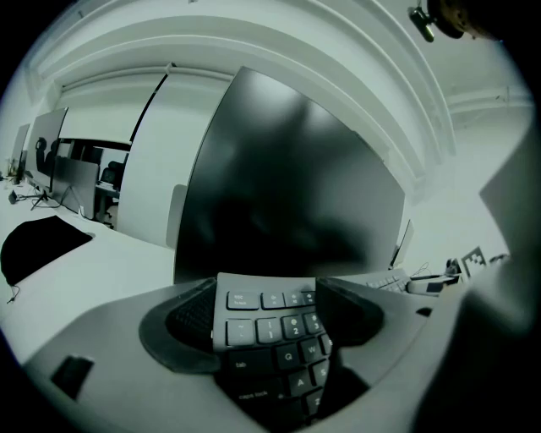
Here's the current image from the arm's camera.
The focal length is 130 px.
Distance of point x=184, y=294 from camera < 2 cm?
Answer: no
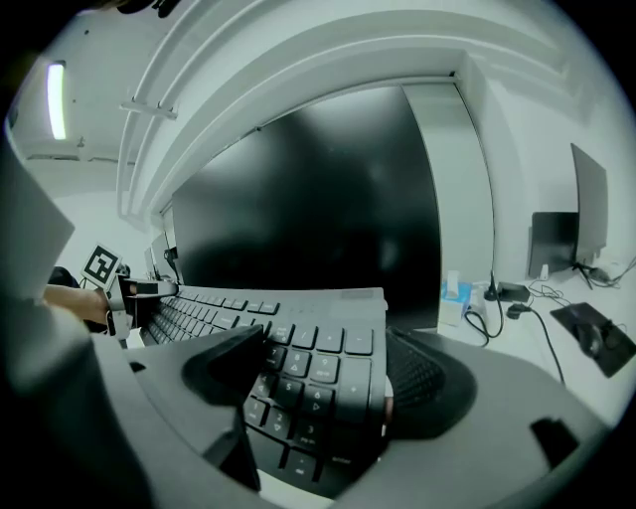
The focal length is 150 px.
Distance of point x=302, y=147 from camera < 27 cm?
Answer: yes
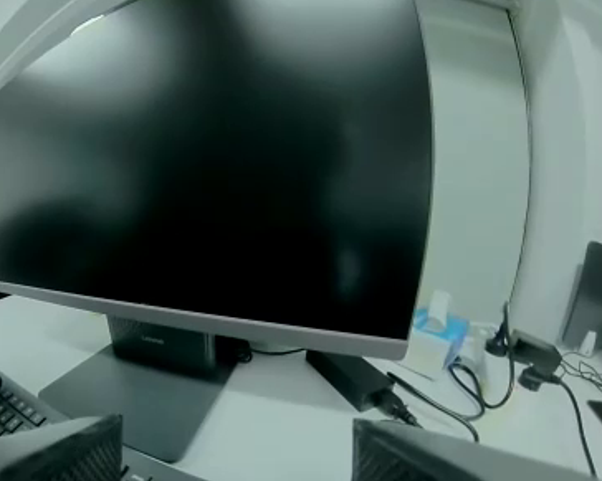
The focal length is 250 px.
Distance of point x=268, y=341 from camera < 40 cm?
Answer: yes
